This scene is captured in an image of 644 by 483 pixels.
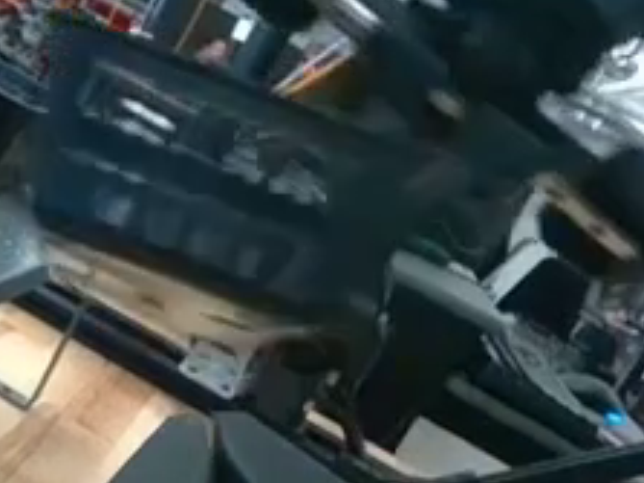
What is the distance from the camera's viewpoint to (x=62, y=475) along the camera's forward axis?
1.723ft

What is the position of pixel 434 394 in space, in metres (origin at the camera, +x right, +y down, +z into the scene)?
(0.127, 0.183, 1.156)

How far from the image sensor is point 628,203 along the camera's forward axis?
13.89 inches

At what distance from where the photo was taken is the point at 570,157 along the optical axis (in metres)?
0.35

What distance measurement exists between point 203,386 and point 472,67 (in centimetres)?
48.3

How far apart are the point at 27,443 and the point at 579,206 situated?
0.34 m

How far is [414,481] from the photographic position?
2.571 feet

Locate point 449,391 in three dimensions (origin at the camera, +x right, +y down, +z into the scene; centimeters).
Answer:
(14.3, 17.9, 115.1)

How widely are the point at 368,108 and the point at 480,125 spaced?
39 millimetres

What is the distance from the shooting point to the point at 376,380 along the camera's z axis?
116.4 centimetres

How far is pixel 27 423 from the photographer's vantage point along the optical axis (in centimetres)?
55.8

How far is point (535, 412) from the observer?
3.773 ft

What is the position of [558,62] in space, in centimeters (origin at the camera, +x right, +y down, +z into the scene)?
(7.6, -5.9, 33.9)

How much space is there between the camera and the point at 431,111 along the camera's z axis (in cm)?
34.1

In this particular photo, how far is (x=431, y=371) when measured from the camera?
1154mm
